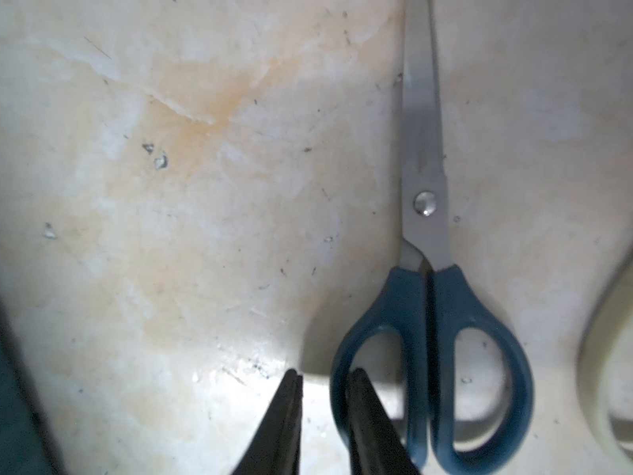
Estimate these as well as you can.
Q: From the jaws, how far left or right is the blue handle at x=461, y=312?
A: right by 0.048 m
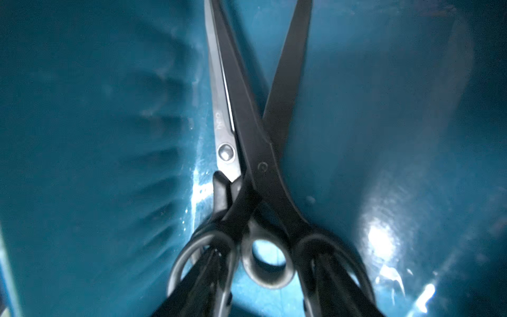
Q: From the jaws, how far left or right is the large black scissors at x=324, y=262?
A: right by 0.029 m
